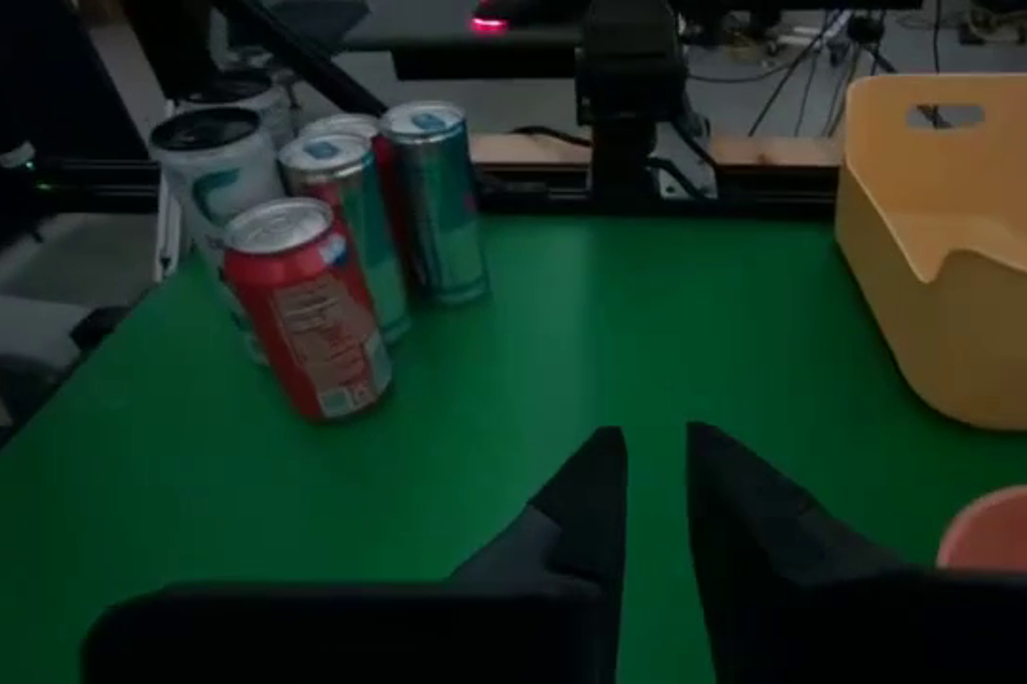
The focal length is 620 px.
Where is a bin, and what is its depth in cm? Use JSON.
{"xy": [1012, 217], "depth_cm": 50.8}
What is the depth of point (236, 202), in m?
0.334
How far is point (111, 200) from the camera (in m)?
0.621
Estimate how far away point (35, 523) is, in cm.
32.6
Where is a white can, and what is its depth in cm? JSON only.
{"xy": [213, 149], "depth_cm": 31.6}
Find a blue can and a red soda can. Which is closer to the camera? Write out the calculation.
Blue can: at (425, 126), depth ≈ 38.6 cm
Red soda can: at (293, 274), depth ≈ 30.8 cm
Depths: 30.8 < 38.6
Closer to the camera: red soda can
